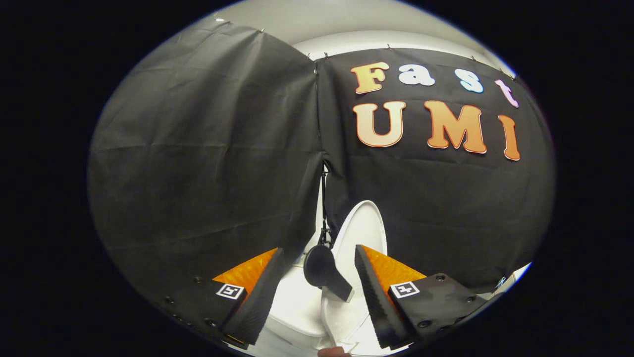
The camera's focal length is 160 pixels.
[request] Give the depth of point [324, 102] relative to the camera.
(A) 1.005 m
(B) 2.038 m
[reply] (A)
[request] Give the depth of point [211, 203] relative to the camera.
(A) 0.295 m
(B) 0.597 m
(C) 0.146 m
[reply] (B)
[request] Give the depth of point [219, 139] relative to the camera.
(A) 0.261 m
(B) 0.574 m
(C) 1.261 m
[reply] (B)
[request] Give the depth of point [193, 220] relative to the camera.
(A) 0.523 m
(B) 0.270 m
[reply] (A)
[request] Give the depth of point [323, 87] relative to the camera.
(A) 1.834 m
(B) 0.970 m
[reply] (B)
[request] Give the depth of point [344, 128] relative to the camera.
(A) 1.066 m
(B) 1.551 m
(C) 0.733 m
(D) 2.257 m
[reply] (A)
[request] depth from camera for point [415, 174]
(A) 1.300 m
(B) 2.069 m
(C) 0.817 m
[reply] (C)
